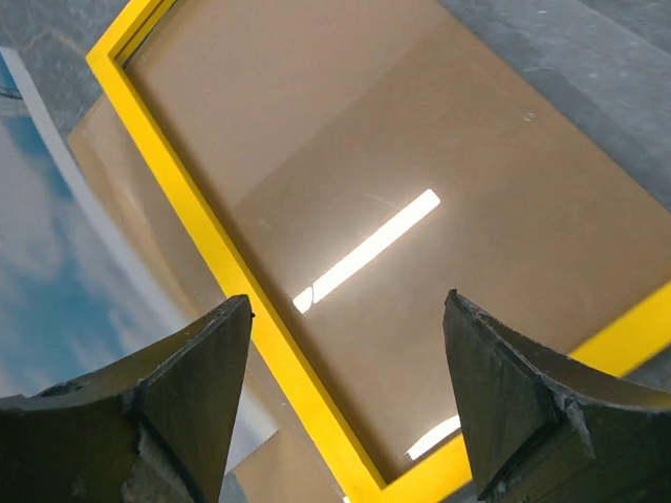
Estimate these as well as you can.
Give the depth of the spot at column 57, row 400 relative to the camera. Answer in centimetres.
6.6 cm

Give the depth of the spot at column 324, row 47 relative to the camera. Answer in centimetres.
31.9 cm

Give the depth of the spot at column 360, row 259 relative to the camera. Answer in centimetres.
28.8 cm

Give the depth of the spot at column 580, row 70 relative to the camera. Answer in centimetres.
24.6 cm

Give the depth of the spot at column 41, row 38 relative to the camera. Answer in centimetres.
48.3 cm

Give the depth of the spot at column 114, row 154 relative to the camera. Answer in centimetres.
40.2 cm

